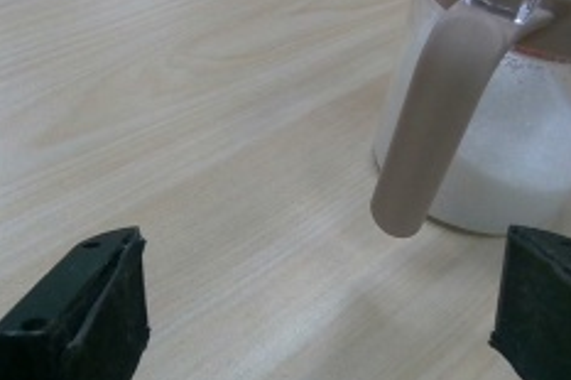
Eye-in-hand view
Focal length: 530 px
Prompt: I'd like the distance from the camera to the beige handle. Answer in a sentence.
Response: From the lens, the beige handle is about 12.4 cm away.

Prompt: Looking at the beige handle, how wide is it? Answer in a sentence.
Response: A grasp on the beige handle requires a jaw opening of about 1.6 cm.

Prompt: Looking at this picture, how long is the beige handle? Answer in a sentence.
Response: The longest measurement of the beige handle is around 6.7 cm.

